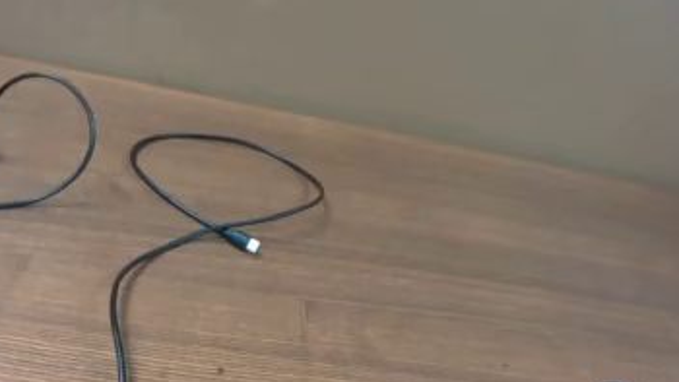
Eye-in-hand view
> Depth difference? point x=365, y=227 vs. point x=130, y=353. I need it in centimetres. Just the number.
16.9
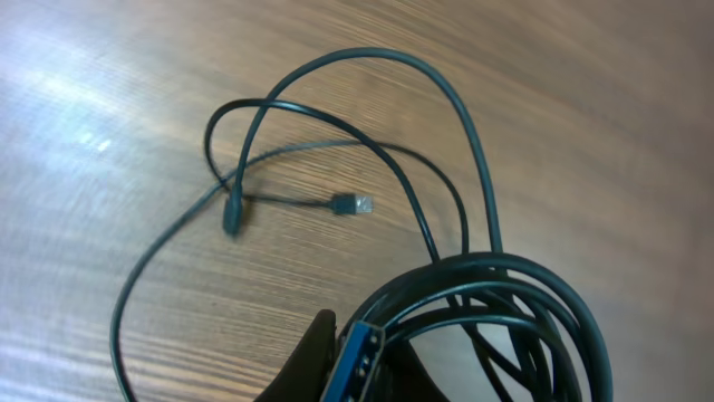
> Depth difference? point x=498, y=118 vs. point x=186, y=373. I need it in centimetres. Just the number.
7.8
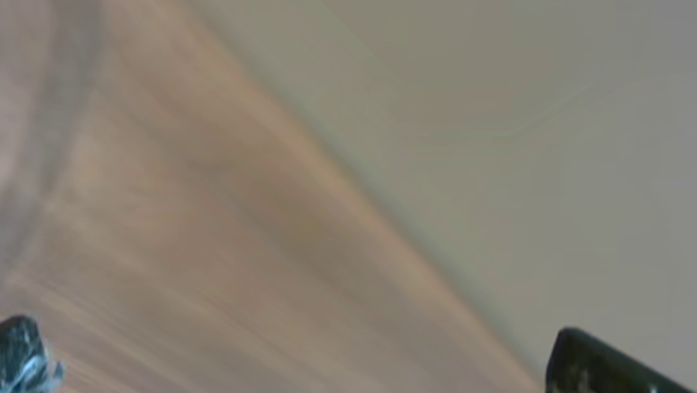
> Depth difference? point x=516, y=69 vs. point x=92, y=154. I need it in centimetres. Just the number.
6.0
